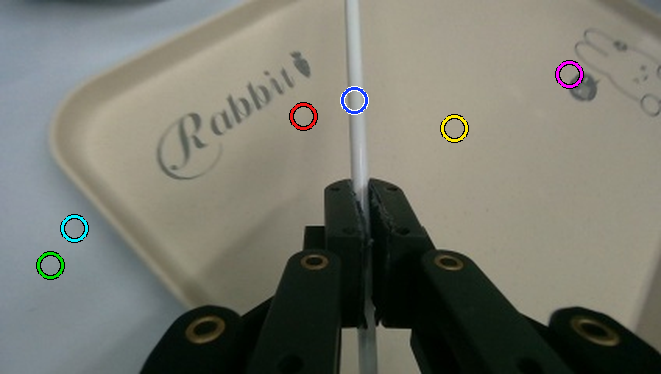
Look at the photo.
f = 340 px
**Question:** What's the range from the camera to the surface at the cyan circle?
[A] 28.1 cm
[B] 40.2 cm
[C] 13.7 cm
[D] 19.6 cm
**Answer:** C

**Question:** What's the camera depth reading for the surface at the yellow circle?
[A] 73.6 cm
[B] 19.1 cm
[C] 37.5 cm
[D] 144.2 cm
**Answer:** B

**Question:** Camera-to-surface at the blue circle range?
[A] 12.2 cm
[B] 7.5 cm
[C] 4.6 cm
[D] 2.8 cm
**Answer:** A

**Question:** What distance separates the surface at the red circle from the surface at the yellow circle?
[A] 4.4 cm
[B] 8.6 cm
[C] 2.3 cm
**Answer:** B

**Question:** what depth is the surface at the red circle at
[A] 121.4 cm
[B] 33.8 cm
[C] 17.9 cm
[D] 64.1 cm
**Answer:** C

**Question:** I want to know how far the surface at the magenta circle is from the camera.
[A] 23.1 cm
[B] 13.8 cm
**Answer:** A

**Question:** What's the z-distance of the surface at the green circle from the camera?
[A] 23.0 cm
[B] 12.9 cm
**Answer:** B

